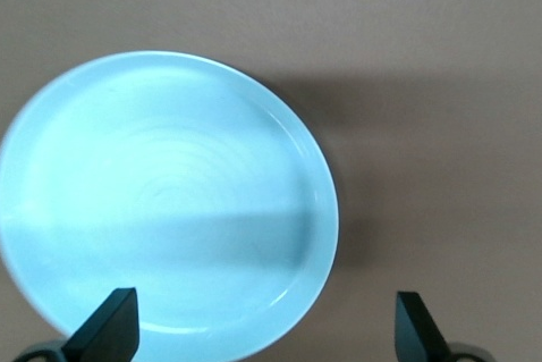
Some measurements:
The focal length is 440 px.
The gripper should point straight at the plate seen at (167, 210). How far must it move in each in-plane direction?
Left 64 mm / up 11 mm.

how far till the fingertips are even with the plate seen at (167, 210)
88 mm.

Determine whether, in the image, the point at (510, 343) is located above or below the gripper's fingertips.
Below.

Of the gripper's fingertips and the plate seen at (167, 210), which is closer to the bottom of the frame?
The gripper's fingertips.

